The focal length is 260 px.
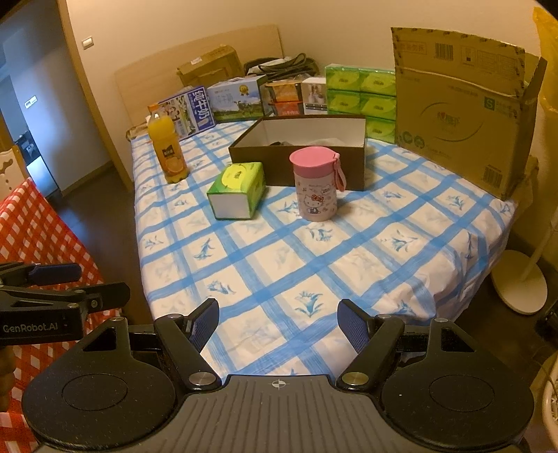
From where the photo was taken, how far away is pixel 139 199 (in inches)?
30.89

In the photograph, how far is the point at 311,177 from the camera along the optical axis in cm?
48.6

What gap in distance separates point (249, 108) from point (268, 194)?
0.683m

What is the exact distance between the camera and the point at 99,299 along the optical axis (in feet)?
0.470

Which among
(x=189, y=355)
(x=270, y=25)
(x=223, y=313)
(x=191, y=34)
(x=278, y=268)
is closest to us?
(x=189, y=355)

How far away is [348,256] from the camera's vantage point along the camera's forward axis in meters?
0.470

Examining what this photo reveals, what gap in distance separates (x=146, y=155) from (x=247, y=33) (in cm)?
135.9

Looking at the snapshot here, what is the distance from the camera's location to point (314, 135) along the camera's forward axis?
78.0 cm

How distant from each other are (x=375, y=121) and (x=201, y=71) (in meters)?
1.316

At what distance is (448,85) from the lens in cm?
46.4

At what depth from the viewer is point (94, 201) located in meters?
2.090

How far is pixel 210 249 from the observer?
547mm

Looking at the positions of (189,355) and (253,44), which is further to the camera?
(253,44)

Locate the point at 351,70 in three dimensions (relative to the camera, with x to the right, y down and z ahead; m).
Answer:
(0.244, -0.563, 0.707)

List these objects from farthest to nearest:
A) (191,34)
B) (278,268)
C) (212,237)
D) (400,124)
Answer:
(191,34) → (400,124) → (212,237) → (278,268)

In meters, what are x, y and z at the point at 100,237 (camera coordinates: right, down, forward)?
(-1.337, -0.022, 1.640)

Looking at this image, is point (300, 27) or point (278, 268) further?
point (300, 27)

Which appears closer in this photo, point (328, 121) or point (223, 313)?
point (223, 313)

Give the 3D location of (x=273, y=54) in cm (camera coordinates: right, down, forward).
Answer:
(-3.7, -154.5, 177.4)

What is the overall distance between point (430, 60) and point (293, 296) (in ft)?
2.190

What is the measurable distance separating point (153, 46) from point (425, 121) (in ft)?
6.096

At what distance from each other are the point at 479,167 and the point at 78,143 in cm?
337.1

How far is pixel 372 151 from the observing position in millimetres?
741
